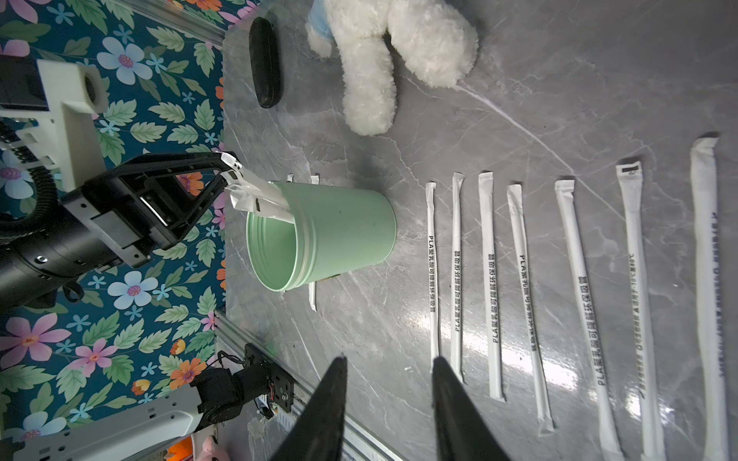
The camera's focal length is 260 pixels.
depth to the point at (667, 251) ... 20 cm
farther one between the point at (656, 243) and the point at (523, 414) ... the point at (523, 414)
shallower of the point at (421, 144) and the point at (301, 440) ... the point at (301, 440)
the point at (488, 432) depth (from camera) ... 6 cm
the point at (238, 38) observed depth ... 62 cm
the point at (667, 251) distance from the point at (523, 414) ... 19 cm
